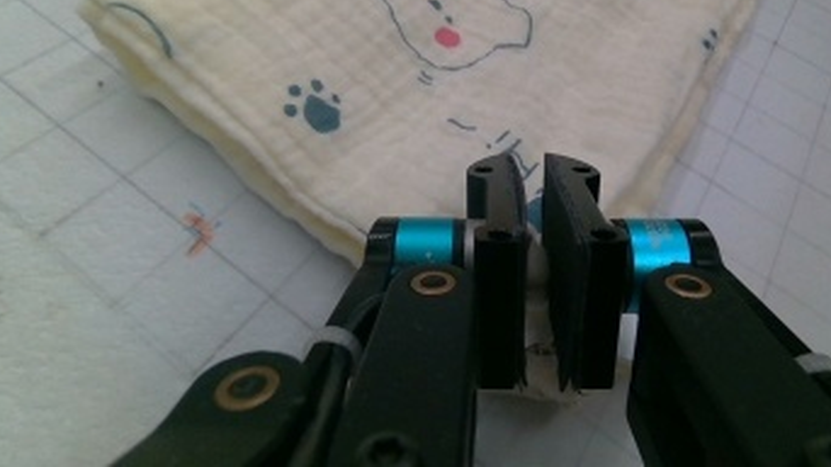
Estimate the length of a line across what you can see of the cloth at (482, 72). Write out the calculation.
True size ≈ 17.7 cm
Edges: (129, 72), (715, 72)
Size in pixels = 715 − 129 = 586 px
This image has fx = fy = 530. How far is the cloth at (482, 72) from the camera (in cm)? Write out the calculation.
Distance = focal length × true size / size in pixels = 530 × 17.7 / 586 = 16.0 cm
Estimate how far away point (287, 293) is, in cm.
11.6
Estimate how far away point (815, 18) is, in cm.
21.2
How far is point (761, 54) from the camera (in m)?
0.193
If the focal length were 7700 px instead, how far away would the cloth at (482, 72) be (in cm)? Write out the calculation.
Distance = focal length × true size / size in pixels = 7700 × 17.7 / 586 = 232.6 cm
